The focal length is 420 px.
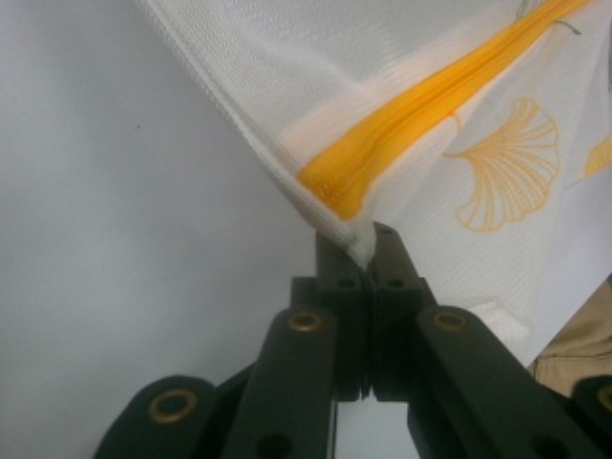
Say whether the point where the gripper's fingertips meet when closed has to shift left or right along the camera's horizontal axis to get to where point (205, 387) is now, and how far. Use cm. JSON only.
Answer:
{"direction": "left", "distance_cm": 2.6}

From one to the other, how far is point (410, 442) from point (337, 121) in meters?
0.137

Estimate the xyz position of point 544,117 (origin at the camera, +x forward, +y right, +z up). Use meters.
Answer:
(0.197, 0.115, 0.054)

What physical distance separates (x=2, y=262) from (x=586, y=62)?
264mm

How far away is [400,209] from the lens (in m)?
0.171

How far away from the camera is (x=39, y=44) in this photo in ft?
0.404

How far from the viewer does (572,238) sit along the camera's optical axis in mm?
235

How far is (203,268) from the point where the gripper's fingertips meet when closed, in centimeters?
5.4

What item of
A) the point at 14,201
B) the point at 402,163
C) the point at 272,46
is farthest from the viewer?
the point at 402,163

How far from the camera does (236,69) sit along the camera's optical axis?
0.132 meters

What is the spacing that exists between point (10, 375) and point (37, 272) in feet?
0.095

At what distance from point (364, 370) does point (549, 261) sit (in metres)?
0.190

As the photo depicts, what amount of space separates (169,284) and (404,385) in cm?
8.6

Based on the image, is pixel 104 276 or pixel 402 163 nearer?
pixel 104 276

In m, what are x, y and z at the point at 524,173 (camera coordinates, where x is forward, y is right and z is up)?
(0.192, 0.103, 0.026)

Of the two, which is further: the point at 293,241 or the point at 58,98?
the point at 293,241

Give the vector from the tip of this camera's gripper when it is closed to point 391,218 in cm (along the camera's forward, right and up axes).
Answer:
(5.6, 2.3, 1.2)

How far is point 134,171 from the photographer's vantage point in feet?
0.435

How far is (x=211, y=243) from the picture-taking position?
0.142m

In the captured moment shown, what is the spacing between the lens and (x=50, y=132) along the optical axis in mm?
123

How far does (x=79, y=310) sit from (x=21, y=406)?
0.029 meters

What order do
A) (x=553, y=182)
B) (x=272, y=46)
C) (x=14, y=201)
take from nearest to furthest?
1. (x=14, y=201)
2. (x=272, y=46)
3. (x=553, y=182)

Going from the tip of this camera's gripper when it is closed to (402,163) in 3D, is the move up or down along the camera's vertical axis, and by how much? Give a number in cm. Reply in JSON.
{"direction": "up", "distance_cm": 3.4}

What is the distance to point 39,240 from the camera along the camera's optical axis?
4.74 inches

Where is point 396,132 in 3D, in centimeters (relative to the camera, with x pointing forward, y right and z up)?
(16.5, 3.6, 3.8)

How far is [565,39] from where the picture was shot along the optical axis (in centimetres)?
20.7

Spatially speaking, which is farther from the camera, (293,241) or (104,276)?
(293,241)
